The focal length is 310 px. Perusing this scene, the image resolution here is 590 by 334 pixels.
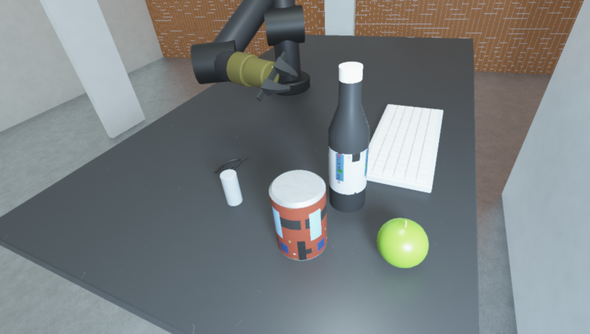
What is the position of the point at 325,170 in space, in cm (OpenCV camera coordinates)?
(5.9, 0.6, 59.9)

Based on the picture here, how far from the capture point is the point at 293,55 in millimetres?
863

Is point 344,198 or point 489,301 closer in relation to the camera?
point 344,198

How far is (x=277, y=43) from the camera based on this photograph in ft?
2.762

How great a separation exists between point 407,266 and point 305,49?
1078 mm

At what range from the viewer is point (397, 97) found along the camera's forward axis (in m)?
0.833

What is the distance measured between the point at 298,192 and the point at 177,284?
212 mm

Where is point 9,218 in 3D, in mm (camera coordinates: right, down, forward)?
(-519, 94, 557)

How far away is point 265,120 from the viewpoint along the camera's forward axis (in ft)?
2.592

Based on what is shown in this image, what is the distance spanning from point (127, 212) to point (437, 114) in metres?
0.679

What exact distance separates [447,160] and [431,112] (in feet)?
0.581

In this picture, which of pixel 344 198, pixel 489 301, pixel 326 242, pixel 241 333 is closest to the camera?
pixel 241 333

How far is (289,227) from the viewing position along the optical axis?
392 mm

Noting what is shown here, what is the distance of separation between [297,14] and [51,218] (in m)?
0.706

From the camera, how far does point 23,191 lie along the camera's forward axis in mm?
1889

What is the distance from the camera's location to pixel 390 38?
4.273ft

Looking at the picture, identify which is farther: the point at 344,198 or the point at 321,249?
the point at 344,198

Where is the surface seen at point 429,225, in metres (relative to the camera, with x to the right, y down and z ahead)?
(0.205, 0.089, 0.466)

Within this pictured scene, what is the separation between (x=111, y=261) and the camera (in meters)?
0.459

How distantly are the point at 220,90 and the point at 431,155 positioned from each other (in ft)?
2.219

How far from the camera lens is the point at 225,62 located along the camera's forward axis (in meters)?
0.704

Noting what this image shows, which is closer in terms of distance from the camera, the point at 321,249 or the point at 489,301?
the point at 321,249

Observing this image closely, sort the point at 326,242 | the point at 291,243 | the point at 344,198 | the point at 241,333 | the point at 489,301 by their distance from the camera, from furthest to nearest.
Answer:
1. the point at 489,301
2. the point at 344,198
3. the point at 326,242
4. the point at 291,243
5. the point at 241,333
